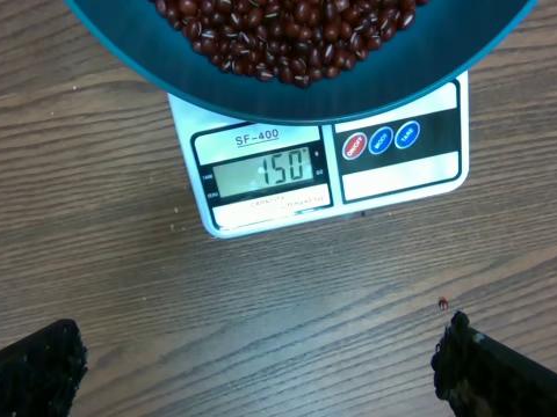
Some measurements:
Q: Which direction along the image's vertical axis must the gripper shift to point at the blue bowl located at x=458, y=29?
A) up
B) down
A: A)
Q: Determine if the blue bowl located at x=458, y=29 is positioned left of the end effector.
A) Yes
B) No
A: B)
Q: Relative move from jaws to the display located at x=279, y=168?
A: 0.2 in to the right, 0.1 in up, 4.8 in forward
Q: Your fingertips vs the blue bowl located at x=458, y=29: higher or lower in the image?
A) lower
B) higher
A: A)
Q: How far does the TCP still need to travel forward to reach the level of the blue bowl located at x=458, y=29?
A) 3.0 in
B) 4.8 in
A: A)
